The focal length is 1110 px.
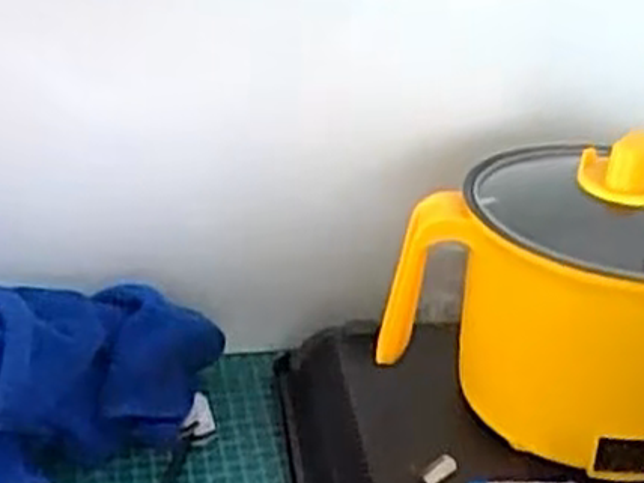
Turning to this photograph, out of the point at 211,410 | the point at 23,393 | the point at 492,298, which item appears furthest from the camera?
the point at 211,410

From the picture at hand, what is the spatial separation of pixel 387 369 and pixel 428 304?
0.477 feet

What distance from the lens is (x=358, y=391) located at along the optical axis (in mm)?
643

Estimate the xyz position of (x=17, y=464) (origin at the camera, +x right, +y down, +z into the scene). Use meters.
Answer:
(-0.162, 0.119, 0.621)

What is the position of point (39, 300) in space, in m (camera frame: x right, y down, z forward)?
(-0.164, 0.034, 0.672)

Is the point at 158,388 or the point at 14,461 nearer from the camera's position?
the point at 14,461

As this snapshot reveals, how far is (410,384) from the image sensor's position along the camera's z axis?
2.115ft

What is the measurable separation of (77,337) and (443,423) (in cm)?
21.3

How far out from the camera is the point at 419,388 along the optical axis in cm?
63.7

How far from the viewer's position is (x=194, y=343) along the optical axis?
2.332 feet

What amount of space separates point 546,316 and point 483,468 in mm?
93

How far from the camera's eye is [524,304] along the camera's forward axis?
55.3 cm

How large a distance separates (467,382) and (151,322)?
19.6cm

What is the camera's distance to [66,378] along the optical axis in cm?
64.4

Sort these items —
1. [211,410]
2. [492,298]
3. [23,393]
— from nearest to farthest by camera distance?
[492,298] < [23,393] < [211,410]

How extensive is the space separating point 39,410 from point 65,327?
0.048 metres

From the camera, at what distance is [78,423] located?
646 mm

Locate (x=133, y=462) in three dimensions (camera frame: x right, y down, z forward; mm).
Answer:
(-106, 126, 652)

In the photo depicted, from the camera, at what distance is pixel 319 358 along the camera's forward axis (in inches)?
28.30

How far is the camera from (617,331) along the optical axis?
533 millimetres

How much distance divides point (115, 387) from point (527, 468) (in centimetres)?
24.1

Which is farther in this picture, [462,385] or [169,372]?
[169,372]

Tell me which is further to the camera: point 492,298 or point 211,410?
point 211,410
